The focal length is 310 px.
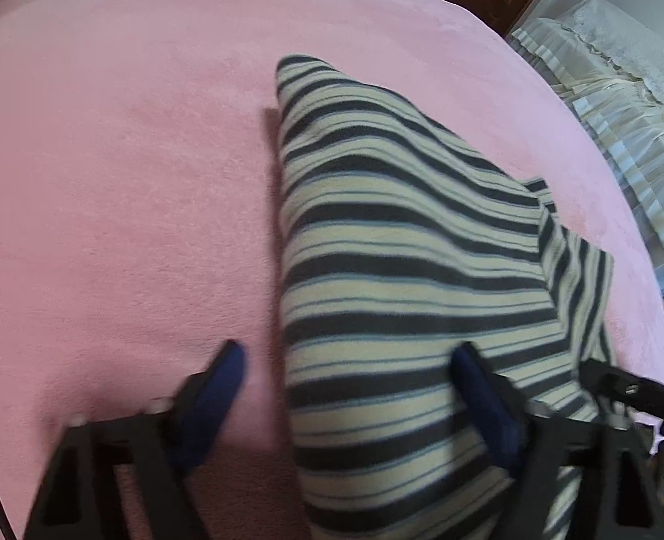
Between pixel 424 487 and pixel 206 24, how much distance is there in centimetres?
37.7

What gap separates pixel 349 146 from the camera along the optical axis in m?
0.108

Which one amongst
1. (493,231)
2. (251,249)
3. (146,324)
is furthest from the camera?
(493,231)

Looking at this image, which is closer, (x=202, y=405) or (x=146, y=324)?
(x=202, y=405)

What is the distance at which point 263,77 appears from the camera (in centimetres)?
18.9

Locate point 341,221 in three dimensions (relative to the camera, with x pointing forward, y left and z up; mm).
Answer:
(98, -3, 15)

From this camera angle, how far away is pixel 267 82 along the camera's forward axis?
0.186 m

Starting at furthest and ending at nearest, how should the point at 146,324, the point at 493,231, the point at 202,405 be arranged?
the point at 493,231
the point at 146,324
the point at 202,405

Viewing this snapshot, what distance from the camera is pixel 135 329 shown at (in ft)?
0.301

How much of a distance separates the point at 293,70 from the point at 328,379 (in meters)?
0.146

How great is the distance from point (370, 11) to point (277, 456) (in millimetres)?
566

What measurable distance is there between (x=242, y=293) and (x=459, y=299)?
0.086 metres

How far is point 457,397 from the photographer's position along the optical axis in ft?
0.292

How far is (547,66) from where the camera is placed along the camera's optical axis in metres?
0.972

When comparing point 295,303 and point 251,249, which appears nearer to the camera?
point 295,303

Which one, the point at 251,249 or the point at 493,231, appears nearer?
the point at 251,249

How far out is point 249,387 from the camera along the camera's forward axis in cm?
10.1

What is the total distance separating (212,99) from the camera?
0.159 m

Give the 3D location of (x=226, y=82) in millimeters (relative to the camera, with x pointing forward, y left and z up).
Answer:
(173, 74, 127)

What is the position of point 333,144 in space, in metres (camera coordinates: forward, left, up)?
(0.111, 0.000, 0.048)

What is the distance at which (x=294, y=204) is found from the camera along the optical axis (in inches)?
4.38

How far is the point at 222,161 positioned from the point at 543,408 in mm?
161

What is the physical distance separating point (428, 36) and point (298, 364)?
0.529 metres
